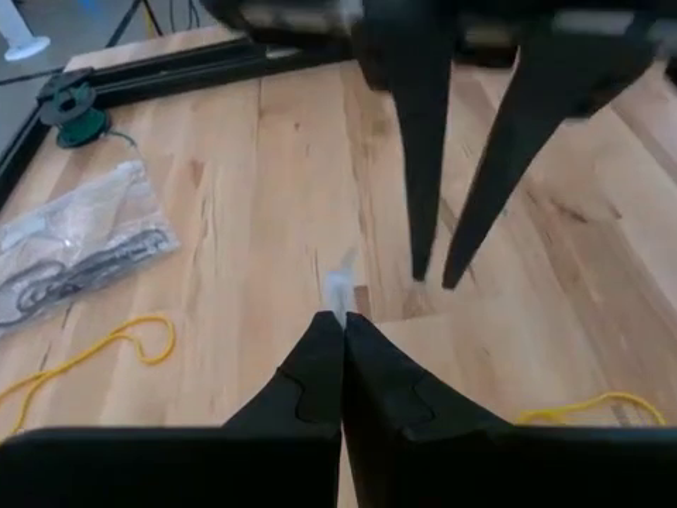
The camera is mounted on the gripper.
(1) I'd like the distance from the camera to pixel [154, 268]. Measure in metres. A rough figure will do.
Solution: about 0.35 metres
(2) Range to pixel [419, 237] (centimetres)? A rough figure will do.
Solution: about 14 centimetres
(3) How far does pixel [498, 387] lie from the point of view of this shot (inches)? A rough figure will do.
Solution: about 10 inches
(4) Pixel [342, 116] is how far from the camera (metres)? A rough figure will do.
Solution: about 0.45 metres
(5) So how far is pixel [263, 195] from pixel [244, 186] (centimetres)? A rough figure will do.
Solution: about 2 centimetres
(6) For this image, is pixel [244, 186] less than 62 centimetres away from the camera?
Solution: yes
